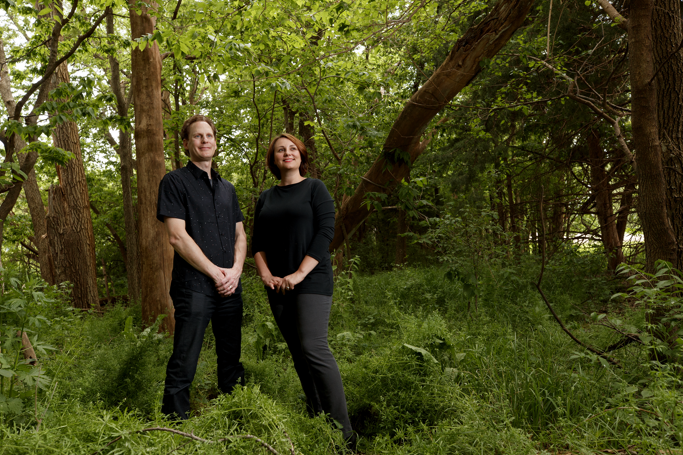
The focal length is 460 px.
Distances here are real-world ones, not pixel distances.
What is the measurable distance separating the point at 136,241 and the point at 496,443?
33.4 feet

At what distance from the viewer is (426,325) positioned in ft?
12.0

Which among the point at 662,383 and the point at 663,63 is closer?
the point at 662,383

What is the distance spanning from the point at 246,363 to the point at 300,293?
1276 millimetres

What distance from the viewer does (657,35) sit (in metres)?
3.78

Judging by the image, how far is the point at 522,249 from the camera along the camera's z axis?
30.8ft

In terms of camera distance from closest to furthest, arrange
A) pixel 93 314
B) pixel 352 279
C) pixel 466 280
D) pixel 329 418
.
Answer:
pixel 329 418 < pixel 466 280 < pixel 352 279 < pixel 93 314

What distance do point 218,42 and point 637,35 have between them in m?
3.75

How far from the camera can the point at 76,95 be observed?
5124 millimetres

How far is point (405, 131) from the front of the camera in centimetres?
558

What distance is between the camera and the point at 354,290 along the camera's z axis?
254 inches

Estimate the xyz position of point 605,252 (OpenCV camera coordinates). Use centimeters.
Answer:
(455, 43, 797)

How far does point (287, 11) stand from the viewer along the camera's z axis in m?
5.95

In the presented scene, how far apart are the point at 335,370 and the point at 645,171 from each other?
109 inches

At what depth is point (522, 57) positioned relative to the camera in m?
6.06

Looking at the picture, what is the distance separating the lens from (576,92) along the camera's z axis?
17.3 feet

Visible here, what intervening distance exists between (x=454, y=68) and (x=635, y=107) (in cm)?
208

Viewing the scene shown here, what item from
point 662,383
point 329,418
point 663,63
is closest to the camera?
point 662,383

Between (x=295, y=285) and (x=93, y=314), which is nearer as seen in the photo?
(x=295, y=285)

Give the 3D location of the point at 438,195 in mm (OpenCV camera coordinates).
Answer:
(2423, -806, 11530)

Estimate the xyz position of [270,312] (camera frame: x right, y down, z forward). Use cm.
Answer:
(-88, 107, 573)

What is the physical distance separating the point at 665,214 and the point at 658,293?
2.33 ft

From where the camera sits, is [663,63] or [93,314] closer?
[663,63]
